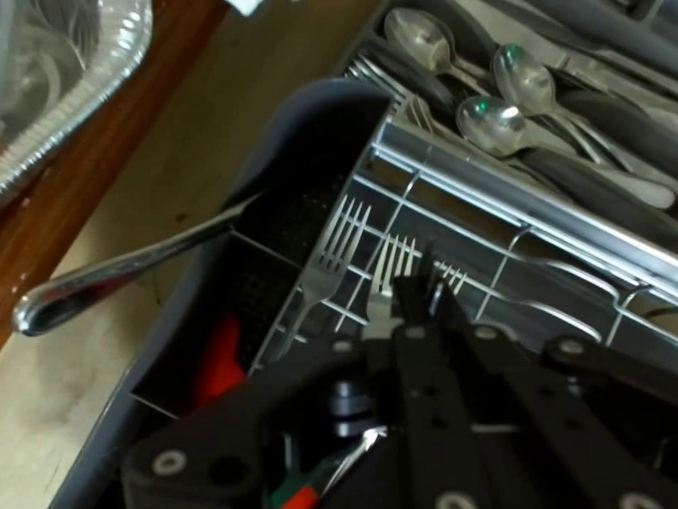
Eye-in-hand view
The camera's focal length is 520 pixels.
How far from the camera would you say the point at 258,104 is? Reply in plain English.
From where the picture was taken, the point at 258,104 is about 44.3 centimetres away.
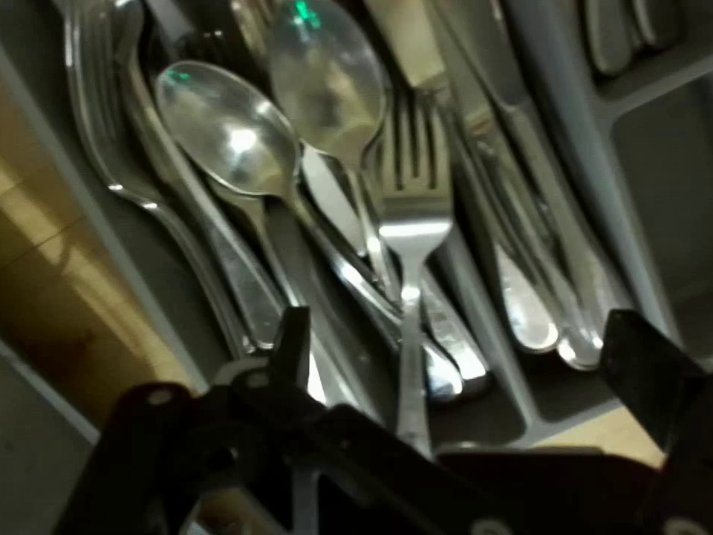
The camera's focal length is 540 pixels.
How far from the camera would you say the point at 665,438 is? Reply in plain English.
From where the picture was taken, the point at 665,438 is about 12.8 centimetres away.
